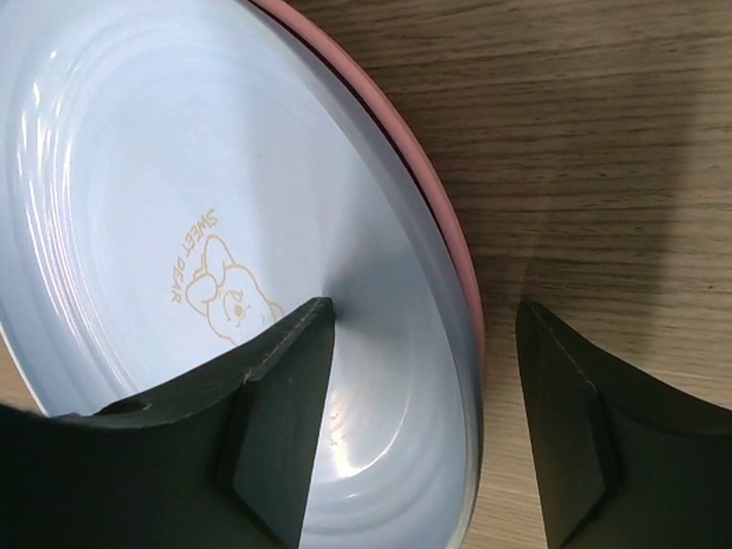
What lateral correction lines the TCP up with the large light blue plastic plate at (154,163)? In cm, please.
left 8.5
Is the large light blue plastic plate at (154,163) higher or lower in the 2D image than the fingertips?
Higher.
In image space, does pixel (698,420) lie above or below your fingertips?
Below.
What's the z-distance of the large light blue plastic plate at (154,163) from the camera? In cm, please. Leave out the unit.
17.0
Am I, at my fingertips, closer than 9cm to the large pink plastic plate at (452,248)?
Yes.
